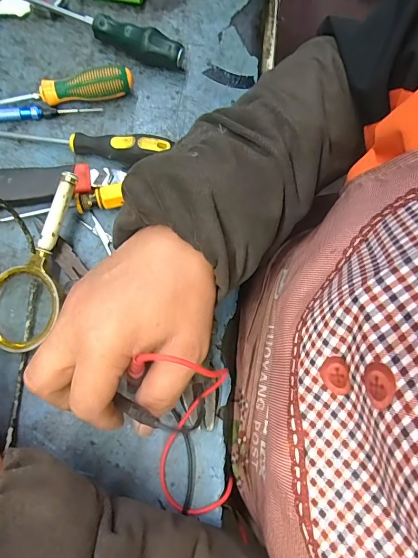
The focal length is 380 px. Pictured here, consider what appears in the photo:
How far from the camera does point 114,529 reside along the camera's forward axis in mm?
214

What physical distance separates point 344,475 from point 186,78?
1.233 feet

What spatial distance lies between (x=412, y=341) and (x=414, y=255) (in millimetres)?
36

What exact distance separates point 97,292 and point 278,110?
0.179 meters

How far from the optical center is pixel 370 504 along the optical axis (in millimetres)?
166

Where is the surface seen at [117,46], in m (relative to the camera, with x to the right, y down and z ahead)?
(-0.096, -0.244, 0.388)

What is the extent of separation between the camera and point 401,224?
18.8 cm

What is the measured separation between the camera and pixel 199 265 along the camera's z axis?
237 mm

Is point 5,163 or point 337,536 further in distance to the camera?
point 5,163

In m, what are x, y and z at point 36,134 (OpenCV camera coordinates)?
(-0.169, -0.141, 0.364)

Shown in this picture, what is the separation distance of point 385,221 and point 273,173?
3.42 inches

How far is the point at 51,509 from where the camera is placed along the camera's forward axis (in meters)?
0.199

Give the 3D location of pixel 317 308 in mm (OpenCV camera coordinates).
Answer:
(54, 15, 195)

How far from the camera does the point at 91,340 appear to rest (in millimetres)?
211

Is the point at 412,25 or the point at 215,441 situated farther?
the point at 215,441

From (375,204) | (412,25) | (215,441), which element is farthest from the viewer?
(215,441)

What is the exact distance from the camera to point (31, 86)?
378mm

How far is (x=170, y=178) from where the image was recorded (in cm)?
23.1

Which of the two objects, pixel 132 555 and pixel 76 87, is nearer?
pixel 132 555

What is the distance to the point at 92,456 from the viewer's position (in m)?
0.299

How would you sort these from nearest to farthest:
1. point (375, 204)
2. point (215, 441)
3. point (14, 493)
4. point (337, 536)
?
point (337, 536) → point (14, 493) → point (375, 204) → point (215, 441)

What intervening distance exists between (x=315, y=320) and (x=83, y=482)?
16.3 centimetres

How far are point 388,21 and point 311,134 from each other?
10.0 centimetres
